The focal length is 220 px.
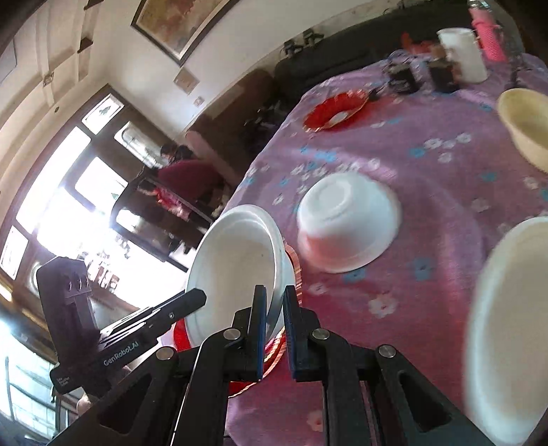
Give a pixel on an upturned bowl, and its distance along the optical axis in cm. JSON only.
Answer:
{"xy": [348, 221], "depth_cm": 19.6}

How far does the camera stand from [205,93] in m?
2.117

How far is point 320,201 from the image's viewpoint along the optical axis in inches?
9.09

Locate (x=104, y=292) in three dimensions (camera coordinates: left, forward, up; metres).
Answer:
(2.701, 2.542, -1.064)

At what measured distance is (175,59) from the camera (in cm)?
173.4

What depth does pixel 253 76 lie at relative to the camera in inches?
59.84

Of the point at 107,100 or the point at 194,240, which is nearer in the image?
the point at 194,240

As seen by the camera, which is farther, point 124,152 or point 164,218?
point 124,152

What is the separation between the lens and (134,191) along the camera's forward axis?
88.2cm

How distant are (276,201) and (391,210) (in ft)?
0.672

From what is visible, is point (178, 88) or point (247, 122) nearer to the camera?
point (247, 122)

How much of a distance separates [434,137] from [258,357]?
324mm

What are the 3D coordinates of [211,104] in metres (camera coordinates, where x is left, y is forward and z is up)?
(0.434, 1.325, 0.839)

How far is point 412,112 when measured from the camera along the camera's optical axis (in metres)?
0.278

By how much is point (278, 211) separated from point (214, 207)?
1.443 metres

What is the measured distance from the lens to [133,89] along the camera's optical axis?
2228 millimetres

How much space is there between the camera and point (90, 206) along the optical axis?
216.8 cm

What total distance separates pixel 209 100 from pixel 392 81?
7.983 feet
